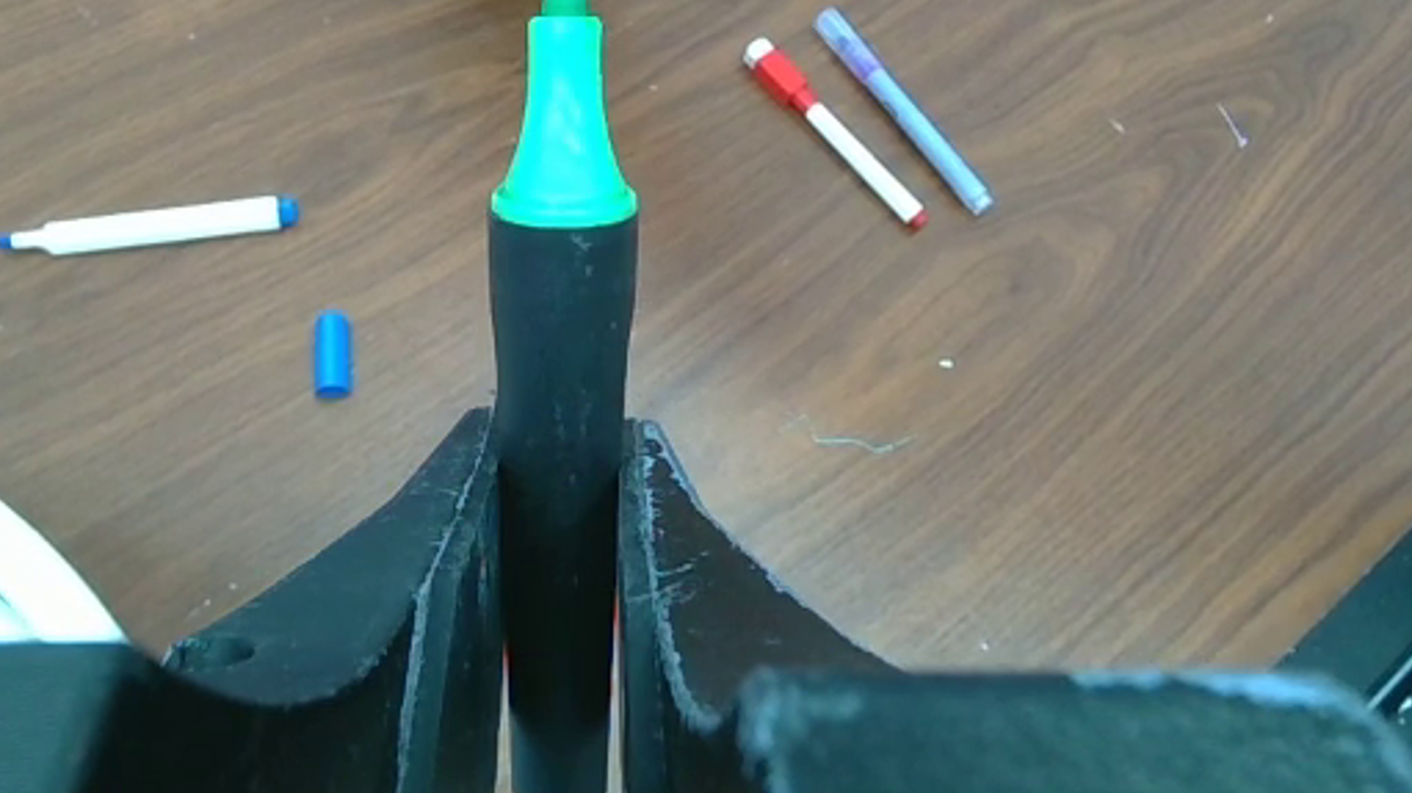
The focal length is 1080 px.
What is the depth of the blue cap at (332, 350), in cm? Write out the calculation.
True size ≈ 3.4 cm
Endpoints: (332, 310), (332, 399)
Size in pixels = 399 - 310 = 89 px
Depth = focal length * true size / size in pixels = 1080 * 3.4 / 89 = 41.3 cm
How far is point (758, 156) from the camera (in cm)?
47.7
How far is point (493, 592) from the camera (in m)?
0.109
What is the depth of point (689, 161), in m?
0.472
